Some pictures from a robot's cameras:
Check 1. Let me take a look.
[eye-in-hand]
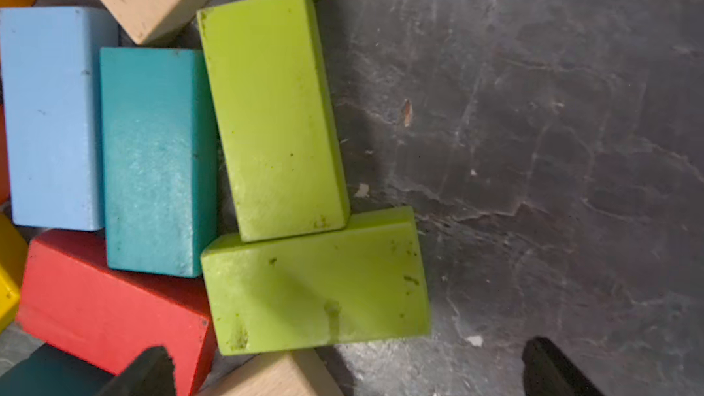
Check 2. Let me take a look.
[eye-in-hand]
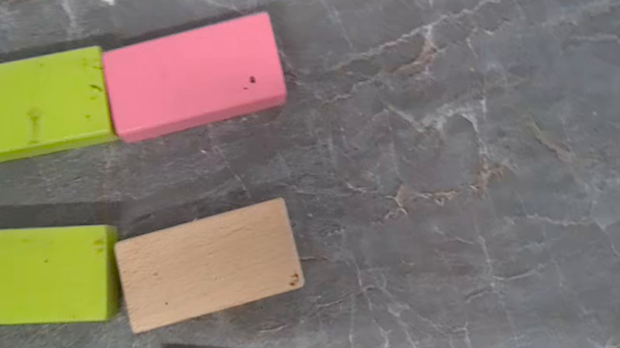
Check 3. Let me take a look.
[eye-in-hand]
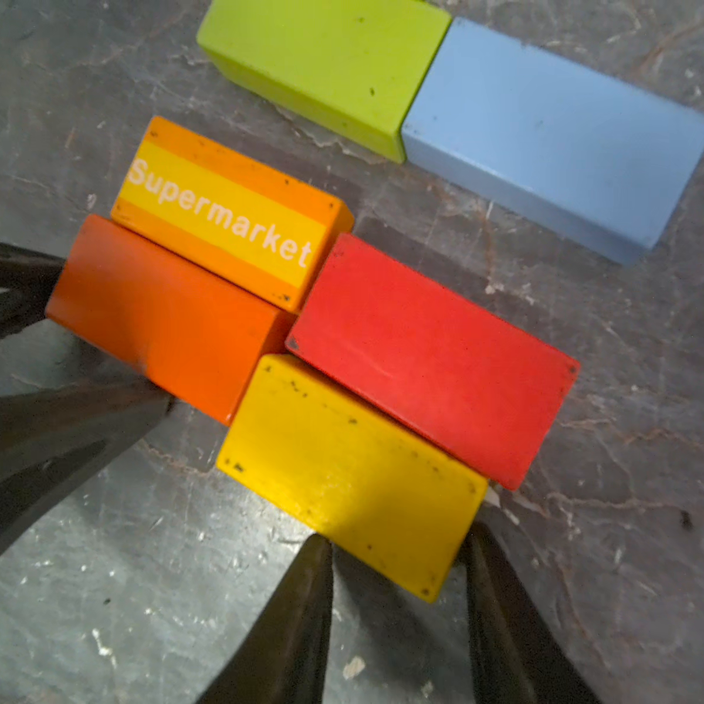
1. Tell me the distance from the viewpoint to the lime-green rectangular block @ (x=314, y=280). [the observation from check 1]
12.0 cm
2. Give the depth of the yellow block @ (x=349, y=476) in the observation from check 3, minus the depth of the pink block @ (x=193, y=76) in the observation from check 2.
-9.0 cm
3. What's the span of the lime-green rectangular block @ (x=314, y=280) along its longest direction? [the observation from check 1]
6.2 cm
